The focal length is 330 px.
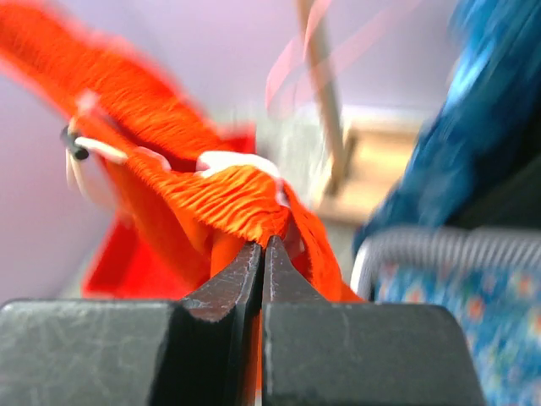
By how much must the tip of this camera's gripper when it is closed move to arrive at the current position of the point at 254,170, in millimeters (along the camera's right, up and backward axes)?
(-6, 34, -18)

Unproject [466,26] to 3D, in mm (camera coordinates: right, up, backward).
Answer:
(158, 146, -275)

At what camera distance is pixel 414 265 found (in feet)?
1.68

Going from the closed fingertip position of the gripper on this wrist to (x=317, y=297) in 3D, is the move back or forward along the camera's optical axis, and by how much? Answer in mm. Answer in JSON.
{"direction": "back", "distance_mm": 73}

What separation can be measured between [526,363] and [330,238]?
0.34 meters

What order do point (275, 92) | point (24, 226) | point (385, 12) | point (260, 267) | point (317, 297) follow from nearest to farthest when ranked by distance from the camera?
point (317, 297), point (260, 267), point (385, 12), point (24, 226), point (275, 92)

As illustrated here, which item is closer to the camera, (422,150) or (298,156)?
(422,150)

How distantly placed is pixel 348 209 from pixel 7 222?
68.7cm

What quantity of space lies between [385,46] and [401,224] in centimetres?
39.8

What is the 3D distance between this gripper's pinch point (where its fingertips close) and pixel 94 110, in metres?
0.13

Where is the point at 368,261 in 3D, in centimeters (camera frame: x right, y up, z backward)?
(14.1, -9.3, -51.3)

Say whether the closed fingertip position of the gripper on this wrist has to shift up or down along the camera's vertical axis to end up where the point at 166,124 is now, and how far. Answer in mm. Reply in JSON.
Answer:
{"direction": "up", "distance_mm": 65}

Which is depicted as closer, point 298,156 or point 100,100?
point 100,100

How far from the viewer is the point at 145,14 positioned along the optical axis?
83.3cm

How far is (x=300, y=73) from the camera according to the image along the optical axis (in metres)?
0.81

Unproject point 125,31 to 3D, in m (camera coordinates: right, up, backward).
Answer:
(-0.378, 0.423, -0.821)

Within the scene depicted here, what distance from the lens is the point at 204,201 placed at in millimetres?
153

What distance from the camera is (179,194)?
15.9 cm

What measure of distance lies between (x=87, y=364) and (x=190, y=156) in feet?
0.56

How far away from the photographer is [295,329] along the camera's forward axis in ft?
0.10

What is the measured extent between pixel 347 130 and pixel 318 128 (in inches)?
4.58

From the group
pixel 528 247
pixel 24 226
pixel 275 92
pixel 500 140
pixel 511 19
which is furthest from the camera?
pixel 275 92

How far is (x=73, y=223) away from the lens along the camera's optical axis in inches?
31.31

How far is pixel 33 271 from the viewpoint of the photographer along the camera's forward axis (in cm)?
73.3

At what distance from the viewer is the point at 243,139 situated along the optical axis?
78.9cm

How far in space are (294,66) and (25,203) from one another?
2.199 feet

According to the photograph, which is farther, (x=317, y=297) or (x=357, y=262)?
(x=357, y=262)
